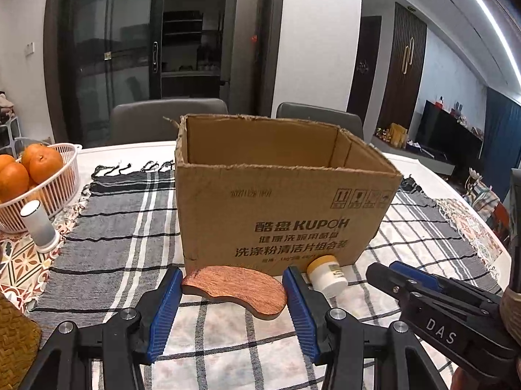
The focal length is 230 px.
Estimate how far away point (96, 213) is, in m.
0.33
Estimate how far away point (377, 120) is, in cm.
224.3
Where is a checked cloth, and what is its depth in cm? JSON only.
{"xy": [118, 229], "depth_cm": 30.9}
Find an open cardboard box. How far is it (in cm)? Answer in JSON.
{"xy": [282, 200], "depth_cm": 18.6}
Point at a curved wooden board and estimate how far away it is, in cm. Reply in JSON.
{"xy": [239, 289], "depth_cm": 10.8}
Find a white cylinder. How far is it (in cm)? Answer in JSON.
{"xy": [40, 229], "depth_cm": 23.9}
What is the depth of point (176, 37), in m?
2.54
